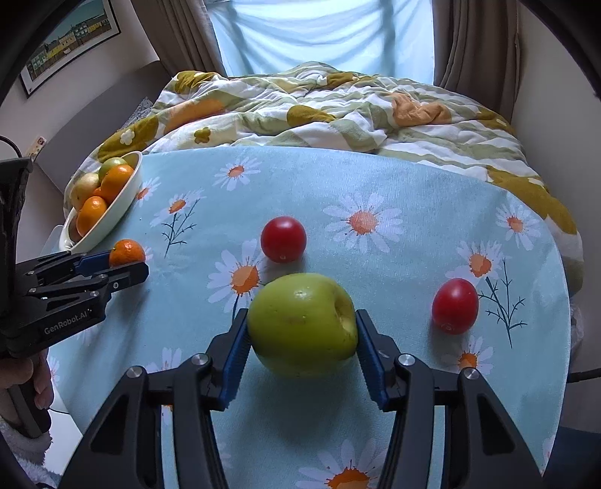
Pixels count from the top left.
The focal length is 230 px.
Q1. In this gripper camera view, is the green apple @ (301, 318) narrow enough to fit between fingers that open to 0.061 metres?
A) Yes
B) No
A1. A

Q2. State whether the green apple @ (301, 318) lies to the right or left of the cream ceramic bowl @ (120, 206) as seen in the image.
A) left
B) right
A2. B

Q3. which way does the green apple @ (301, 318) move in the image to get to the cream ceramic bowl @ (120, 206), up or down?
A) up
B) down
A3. A

